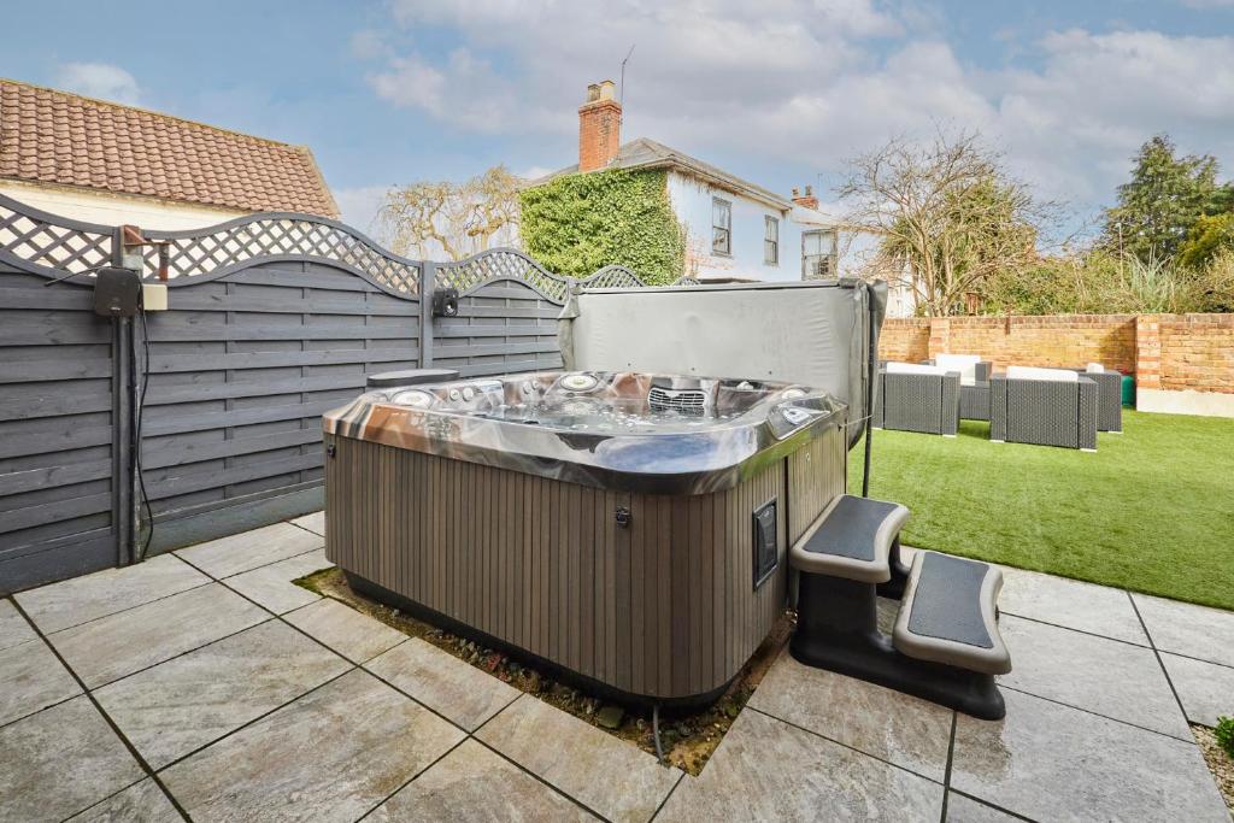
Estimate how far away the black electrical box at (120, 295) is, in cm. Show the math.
Edge pixels: (116, 267), (116, 317)
Actual size ~ 21.6 cm
Apparent size = 317 - 267 = 50 px
Focal length ~ 590 px
Distance = focal length * actual size / apparent size = 590 * 21.6 / 50 = 254.9 cm
